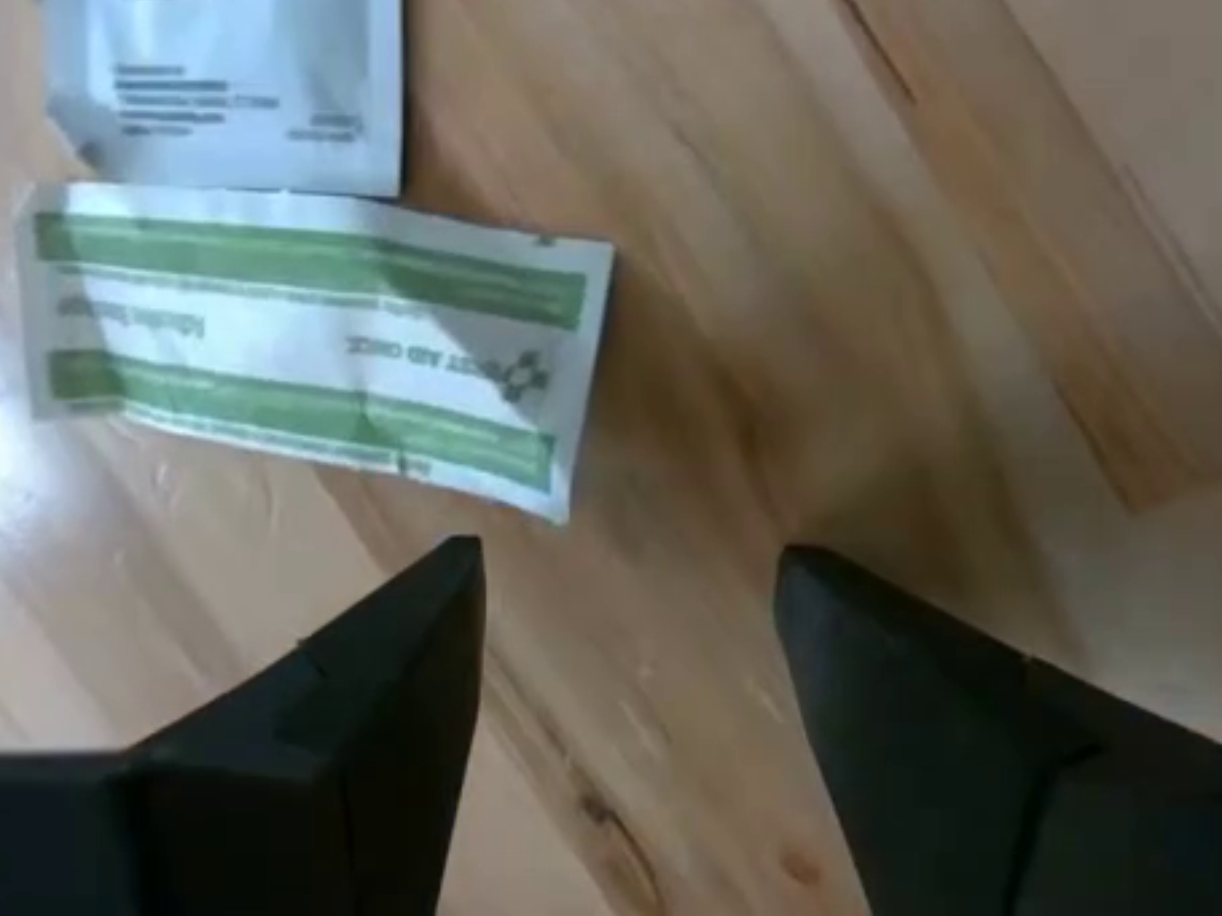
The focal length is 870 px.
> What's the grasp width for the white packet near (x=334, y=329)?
0.034 m.
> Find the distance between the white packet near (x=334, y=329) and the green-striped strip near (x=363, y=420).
0.012 m.
